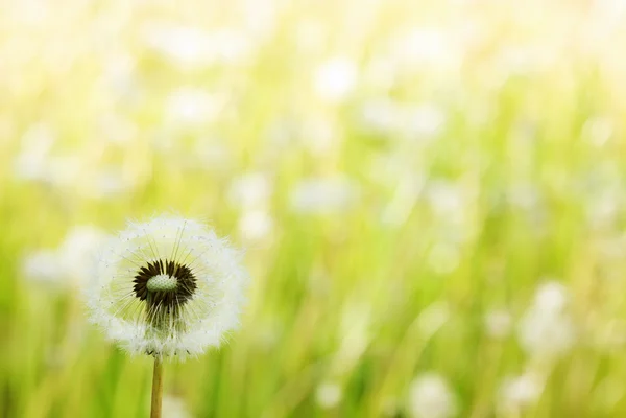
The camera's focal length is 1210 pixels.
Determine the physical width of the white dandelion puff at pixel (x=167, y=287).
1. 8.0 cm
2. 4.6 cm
2
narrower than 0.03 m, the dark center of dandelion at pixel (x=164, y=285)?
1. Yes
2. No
1
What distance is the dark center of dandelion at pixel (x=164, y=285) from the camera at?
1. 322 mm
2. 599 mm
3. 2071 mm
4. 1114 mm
1
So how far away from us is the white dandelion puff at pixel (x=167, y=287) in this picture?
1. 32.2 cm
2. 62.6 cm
1
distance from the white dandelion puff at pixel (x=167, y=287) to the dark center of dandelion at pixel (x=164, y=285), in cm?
0.1 cm.
